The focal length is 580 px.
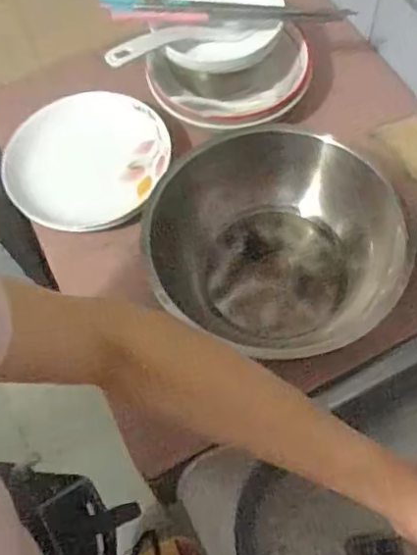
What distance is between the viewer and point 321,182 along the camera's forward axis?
539mm

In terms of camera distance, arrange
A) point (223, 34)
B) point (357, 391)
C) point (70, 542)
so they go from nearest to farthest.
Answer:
point (70, 542), point (357, 391), point (223, 34)

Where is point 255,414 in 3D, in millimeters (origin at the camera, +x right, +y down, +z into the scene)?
(32, 87, 369)

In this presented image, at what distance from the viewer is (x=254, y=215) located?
0.60 meters

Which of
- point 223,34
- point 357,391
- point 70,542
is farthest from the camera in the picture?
point 223,34

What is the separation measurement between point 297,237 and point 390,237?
0.379 feet

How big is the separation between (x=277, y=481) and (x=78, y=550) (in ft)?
0.81

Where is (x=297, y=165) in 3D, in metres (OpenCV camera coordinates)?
(0.089, -0.109, 0.553)

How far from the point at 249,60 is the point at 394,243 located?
239 millimetres

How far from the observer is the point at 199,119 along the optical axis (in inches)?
24.47

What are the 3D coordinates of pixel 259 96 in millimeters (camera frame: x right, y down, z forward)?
(60, -206, 649)

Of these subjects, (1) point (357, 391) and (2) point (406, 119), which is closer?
(1) point (357, 391)

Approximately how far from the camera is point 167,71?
2.055 feet

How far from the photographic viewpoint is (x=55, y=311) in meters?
0.34

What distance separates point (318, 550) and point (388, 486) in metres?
0.31

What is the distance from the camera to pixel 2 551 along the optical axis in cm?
30.0

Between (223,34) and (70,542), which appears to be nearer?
(70,542)

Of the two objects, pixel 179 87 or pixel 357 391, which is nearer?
pixel 357 391

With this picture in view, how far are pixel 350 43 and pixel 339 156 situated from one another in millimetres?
270

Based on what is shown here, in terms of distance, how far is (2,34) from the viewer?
896 millimetres

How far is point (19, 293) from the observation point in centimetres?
33.3

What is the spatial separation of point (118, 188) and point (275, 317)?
0.23 meters

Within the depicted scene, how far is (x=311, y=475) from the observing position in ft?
1.19
